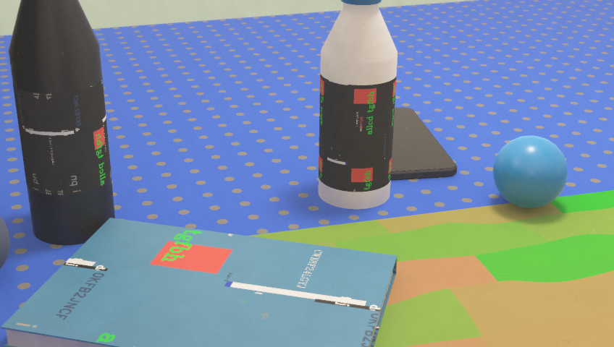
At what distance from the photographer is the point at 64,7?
0.57 m

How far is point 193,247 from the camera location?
0.59 m

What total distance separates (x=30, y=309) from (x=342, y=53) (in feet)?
0.92

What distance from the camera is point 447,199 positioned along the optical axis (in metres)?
0.70

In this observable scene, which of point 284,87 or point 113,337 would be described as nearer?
point 113,337

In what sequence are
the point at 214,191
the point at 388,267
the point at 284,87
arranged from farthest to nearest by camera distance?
the point at 284,87, the point at 214,191, the point at 388,267

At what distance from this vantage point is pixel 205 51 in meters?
1.07

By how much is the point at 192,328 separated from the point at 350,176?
211 millimetres

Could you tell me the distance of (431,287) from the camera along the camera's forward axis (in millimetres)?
576

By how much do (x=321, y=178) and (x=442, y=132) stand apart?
0.19m

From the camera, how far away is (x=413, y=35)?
1144mm

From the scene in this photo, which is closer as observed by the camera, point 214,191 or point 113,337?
point 113,337

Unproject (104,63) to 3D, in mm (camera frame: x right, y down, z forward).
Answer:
(-238, -130, 1020)

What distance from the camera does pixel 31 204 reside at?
2.043 feet

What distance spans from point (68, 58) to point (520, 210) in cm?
35.8

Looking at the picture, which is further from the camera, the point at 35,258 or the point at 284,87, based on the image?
the point at 284,87

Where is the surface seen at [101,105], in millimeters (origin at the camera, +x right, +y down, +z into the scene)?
(-143, -48, 604)

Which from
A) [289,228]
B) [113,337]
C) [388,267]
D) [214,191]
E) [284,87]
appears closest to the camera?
[113,337]

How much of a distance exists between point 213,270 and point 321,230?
0.11 m

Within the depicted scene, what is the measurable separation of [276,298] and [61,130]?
7.43 inches

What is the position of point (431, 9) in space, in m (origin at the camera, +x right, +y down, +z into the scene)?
(0.183, -0.243, 1.279)

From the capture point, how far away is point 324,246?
59.5 centimetres

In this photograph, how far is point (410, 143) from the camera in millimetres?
783
